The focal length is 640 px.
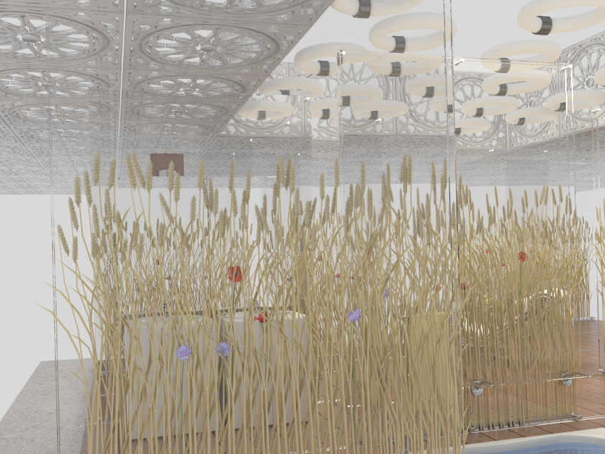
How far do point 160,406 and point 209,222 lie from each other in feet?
2.58

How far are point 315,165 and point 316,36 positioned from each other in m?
0.57

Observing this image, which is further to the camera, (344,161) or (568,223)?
(568,223)

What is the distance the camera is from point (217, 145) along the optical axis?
2726mm

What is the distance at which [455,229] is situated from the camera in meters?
3.03

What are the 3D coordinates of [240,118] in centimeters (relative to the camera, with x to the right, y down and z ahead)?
(-27, -46, 276)

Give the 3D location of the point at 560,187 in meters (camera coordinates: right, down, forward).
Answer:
(1.87, -0.29, 4.69)

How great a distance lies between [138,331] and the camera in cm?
260

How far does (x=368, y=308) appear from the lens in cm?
289

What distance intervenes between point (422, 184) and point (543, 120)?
213 cm

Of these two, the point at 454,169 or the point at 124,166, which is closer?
the point at 124,166

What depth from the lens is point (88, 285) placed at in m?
2.55

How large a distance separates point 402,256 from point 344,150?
1.82 feet

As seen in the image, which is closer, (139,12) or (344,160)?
(139,12)

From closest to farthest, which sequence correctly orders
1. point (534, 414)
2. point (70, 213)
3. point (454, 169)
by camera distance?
1. point (70, 213)
2. point (454, 169)
3. point (534, 414)

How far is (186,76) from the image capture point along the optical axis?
2.70 meters

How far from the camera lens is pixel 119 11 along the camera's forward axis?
8.64 ft

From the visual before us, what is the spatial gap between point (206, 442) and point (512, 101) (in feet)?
10.7

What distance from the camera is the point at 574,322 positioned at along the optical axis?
468 cm

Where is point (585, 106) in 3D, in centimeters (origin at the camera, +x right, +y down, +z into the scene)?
(358, -152, 824)

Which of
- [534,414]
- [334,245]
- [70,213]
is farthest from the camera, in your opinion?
[534,414]

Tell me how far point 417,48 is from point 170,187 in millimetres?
1315

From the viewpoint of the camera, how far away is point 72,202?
100 inches
